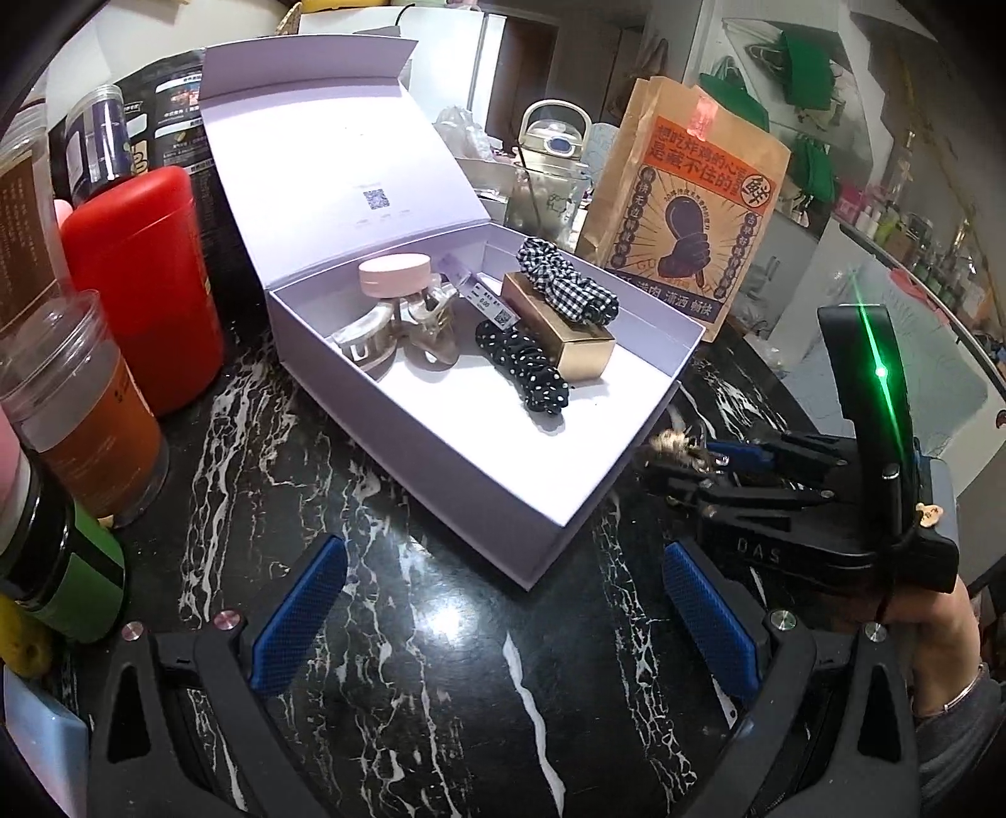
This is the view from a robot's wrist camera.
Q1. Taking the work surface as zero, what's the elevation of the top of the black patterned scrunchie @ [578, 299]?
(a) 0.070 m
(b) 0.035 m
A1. (a) 0.070 m

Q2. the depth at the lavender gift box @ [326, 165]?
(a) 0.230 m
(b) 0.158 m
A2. (a) 0.230 m

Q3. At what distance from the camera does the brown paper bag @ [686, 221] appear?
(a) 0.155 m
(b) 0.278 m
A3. (b) 0.278 m

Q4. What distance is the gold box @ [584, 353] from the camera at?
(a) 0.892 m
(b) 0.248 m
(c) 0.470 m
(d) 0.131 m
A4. (b) 0.248 m

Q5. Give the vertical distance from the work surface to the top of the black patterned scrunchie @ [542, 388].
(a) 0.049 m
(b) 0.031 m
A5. (b) 0.031 m

